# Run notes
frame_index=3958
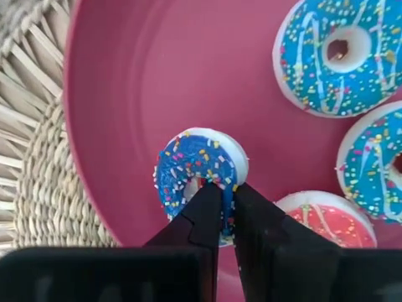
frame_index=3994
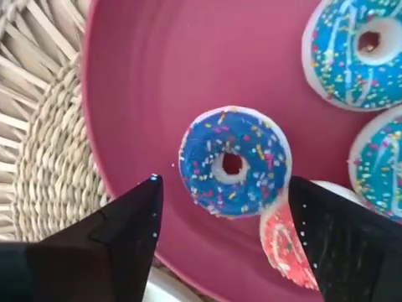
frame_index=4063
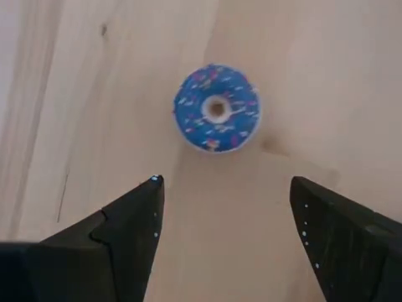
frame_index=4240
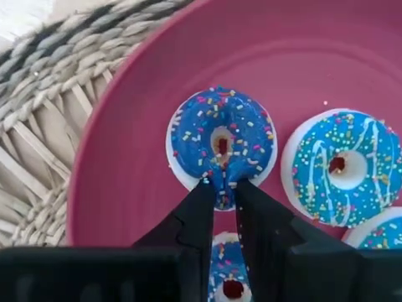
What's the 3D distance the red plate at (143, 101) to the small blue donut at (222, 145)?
I'd say 3.6 cm.
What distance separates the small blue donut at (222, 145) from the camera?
The depth is 10.8 cm.
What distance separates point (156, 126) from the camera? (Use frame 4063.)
Approximately 16.3 cm.
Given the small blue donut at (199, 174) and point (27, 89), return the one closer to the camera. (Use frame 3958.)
The small blue donut at (199, 174) is closest.
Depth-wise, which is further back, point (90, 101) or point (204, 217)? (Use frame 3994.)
Point (204, 217), I'd say.
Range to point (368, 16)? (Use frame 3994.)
It's 9.2 cm away.
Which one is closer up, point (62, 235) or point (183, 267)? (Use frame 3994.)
Looks like point (62, 235).
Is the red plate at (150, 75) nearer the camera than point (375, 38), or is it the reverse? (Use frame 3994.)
point (375, 38)
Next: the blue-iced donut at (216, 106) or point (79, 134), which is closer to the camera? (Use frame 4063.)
Pretty sure it's the blue-iced donut at (216, 106).
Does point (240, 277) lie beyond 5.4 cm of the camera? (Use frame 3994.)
yes
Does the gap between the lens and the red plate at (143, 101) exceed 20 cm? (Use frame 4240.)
no
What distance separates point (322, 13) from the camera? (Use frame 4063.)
Roughly 15.3 cm from the viewpoint.
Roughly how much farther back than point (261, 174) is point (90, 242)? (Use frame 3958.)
The gap is 3.5 cm.
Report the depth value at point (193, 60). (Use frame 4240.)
Looks like 10.9 cm.
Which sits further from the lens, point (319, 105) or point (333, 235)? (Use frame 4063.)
The farther one is point (319, 105).
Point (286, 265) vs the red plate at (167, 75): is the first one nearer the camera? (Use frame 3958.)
yes
